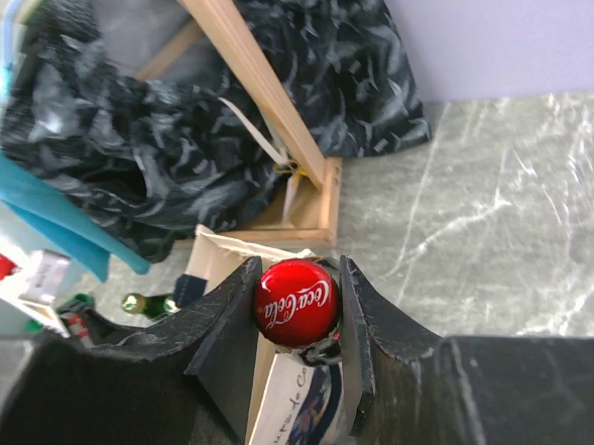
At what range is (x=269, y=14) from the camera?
43.2 centimetres

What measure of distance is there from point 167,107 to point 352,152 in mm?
342

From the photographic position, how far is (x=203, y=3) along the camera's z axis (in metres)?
0.347

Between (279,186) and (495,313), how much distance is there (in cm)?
41.2

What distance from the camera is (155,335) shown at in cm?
7.7

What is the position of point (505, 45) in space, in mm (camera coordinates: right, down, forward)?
(309, -261, 566)

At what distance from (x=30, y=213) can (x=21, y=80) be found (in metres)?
0.173

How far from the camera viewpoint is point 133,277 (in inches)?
31.18

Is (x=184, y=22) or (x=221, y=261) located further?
(x=221, y=261)

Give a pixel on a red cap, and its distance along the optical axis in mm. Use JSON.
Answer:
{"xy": [297, 302], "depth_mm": 117}

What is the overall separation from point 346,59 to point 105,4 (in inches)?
13.36

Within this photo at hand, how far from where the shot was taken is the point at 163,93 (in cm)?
40.3

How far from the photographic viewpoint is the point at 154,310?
57.3cm

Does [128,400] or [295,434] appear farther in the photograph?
[295,434]

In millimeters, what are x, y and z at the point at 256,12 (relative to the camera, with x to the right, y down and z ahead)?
(-43, -225, 422)

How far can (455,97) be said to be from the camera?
68.3 centimetres

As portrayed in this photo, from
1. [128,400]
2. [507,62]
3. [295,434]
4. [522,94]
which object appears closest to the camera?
[128,400]

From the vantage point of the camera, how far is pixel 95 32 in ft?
1.062
